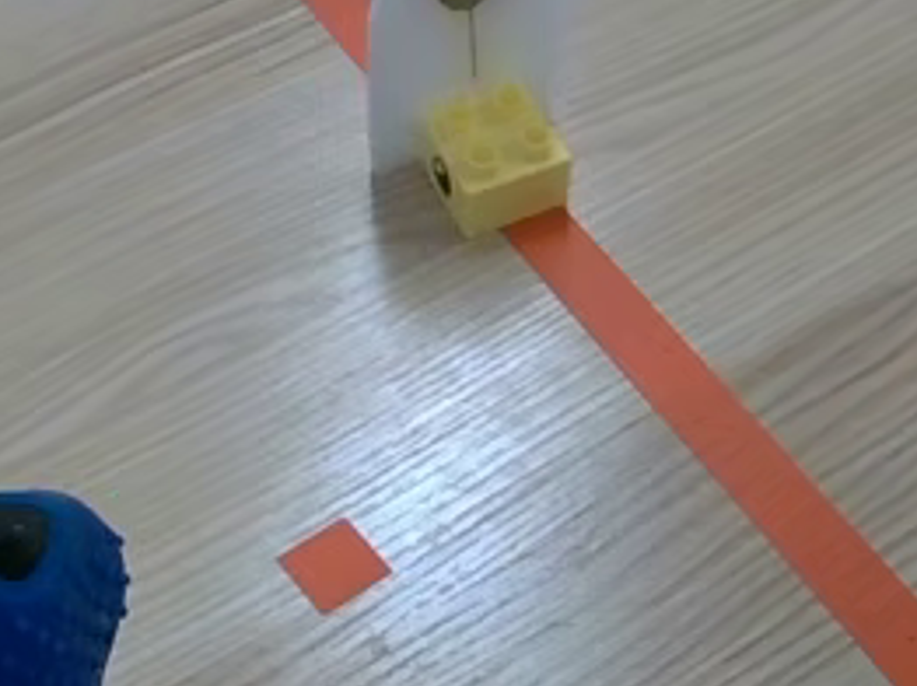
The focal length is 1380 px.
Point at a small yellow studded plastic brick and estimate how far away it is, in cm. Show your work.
Position in the image: (502, 162)
Edges: (474, 92), (519, 217)
Size in pixels = sqrt((519 - 474)^2 + (217 - 92)^2) = 133 px
Real size: about 3.6 cm
Distance = focal length * real size / size in pixels = 1380 * 3.6 / 133 = 37.4 cm
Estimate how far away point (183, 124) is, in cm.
40.4
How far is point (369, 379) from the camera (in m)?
0.364
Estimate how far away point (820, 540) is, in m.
0.342
